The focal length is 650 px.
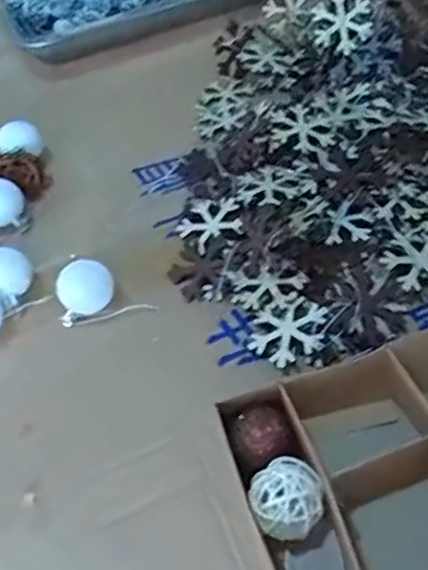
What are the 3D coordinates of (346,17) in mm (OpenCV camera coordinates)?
(118, -239, 562)

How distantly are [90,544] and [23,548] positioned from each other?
0.130 feet

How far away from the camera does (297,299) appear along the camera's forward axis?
1.478 ft

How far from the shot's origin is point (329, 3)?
56.1 cm

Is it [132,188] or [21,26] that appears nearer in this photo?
[132,188]

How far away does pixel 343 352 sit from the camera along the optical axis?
17.22 inches

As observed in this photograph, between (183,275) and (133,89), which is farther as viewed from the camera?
(133,89)

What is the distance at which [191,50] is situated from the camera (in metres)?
0.607

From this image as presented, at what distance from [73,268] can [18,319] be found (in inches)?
2.22

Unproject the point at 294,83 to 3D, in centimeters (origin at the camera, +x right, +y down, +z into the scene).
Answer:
(7.6, -19.2, 60.3)

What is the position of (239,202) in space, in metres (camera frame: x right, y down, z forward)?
(0.020, -0.066, 0.507)

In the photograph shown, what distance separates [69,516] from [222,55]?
427 millimetres

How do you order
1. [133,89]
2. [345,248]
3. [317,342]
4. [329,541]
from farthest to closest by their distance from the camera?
1. [133,89]
2. [345,248]
3. [317,342]
4. [329,541]

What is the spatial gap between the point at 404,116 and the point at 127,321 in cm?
27.3

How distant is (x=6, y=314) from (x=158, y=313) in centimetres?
11.0

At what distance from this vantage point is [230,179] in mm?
533

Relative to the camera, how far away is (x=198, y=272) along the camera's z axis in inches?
19.10

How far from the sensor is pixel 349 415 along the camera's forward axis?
1.324 feet

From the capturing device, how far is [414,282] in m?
0.445

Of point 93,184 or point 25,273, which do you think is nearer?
point 25,273

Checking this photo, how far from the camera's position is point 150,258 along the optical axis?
0.502 meters

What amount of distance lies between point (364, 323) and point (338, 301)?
0.023 meters

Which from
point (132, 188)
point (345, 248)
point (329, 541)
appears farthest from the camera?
point (132, 188)
